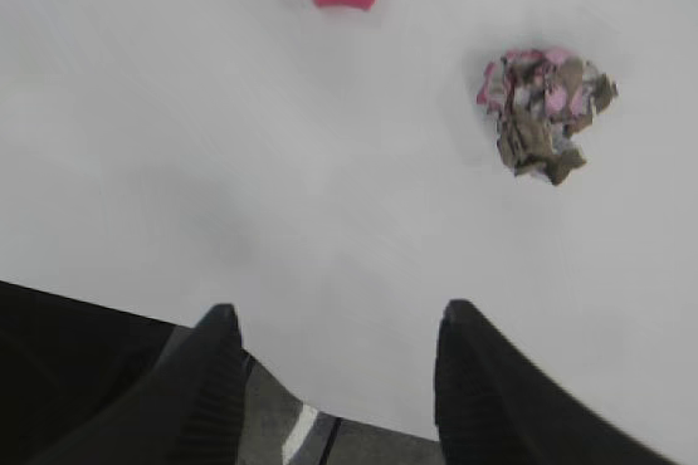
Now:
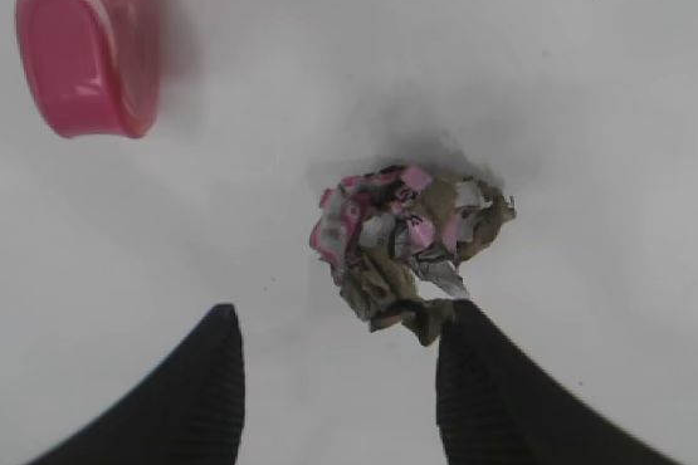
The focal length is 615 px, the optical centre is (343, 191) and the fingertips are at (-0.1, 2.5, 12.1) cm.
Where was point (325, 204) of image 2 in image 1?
[489, 72]
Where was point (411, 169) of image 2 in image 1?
[552, 50]
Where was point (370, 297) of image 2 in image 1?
[515, 149]
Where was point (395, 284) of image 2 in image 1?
[534, 140]
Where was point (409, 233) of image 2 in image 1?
[545, 101]
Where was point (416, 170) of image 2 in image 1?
[556, 50]
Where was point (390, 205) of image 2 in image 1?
[534, 78]
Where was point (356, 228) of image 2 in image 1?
[510, 92]
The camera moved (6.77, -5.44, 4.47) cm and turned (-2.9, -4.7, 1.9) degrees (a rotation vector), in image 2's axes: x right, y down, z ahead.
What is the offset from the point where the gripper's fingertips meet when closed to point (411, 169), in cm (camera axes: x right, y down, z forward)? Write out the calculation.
In image 1: (552, 50)
Lens distortion: small
Corrected for the turn = (552, 50) rotated by (2.9, 4.7, -1.9) degrees = (608, 4)
Shift in x = 608 - 411 = 197 px
Pixels from centre = 608 - 343 = 265 px
Depth = (focal length * move right - pixels from centre * move ahead) / shift = (615 * 6.77 - 265 * 4.47) / 197 = (4163.55 - 1184.55) / 197 = 2979 / 197 = 15.1 cm
Right of the camera = (x - centre x) * depth / focal length = (411 - 343) * 15.1 / 615 = 1.7 cm
Down from the camera = (y - centre y) * depth / focal length = (169 - 191) * 15.1 / 615 = -0.5 cm
Offset = (right, down, depth) - fingertips = (1.7, -0.5, 15.1) - (-0.1, 2.5, 12.1) = (1.8, -3.0, 3.0) cm
Between the fingers? no
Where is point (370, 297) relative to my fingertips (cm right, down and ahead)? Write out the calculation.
In image 1: (515, 149)
Lens distortion: small
Corrected for the turn = (515, 149) rotated by (2.9, 4.7, -1.9) degrees = (570, 109)
Shift in x = 570 - 370 = 200 px
Pixels from centre = 570 - 343 = 227 px
Depth = (focal length * move right - pixels from centre * move ahead) / shift = (615 * 6.77 - 227 * 4.47) / 200 = (4163.55 - 1014.69) / 200 = 3148.86 / 200 = 15.7 cm
Right of the camera = (x - centre x) * depth / focal length = (370 - 343) * 15.7 / 615 = 0.7 cm
Down from the camera = (y - centre y) * depth / focal length = (297 - 191) * 15.7 / 615 = 2.7 cm
Offset = (right, down, depth) - fingertips = (0.7, 2.7, 15.7) - (-0.1, 2.5, 12.1) = (0.8, 0.2, 3.6) cm
Between the fingers? no
